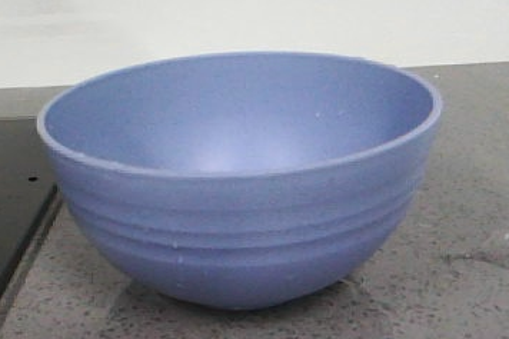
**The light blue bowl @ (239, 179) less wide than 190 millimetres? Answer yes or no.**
yes

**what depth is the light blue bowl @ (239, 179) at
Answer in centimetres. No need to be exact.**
Around 20 centimetres.

